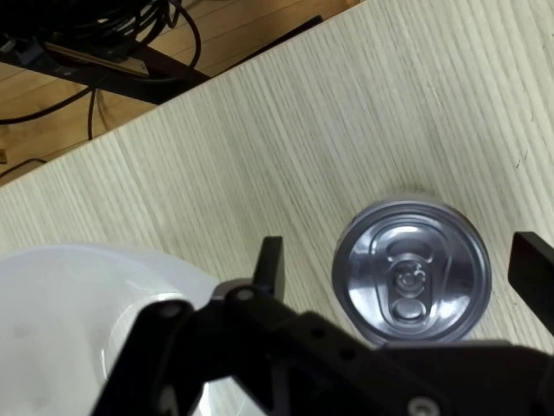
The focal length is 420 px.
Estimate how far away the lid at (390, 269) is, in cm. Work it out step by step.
True size ≈ 5.4 cm
Edge pixels: (332, 271), (489, 266)
Apparent size = √((489 - 332)² + (271 - 266)²) = 157 px
Distance from the camera = focal length × true size / apparent size = 420 × 5.4 / 157 = 14.4 cm
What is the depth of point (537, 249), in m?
0.14
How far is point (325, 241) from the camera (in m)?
0.26
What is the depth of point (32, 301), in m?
0.25
